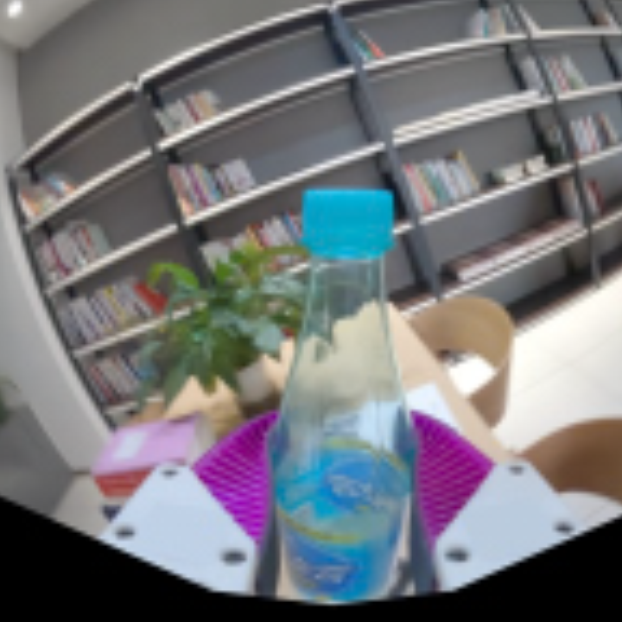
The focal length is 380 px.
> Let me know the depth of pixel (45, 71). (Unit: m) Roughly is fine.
1.72
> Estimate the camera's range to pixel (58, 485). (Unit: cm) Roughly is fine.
195
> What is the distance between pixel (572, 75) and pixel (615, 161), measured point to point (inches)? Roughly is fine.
31
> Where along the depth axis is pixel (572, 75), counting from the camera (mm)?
1543
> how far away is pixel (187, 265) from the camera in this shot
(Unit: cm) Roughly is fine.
208
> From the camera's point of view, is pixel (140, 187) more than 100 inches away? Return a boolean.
False
